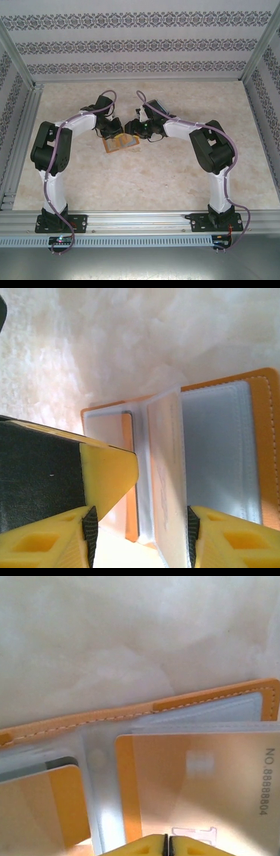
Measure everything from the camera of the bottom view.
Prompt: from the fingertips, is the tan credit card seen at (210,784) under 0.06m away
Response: yes

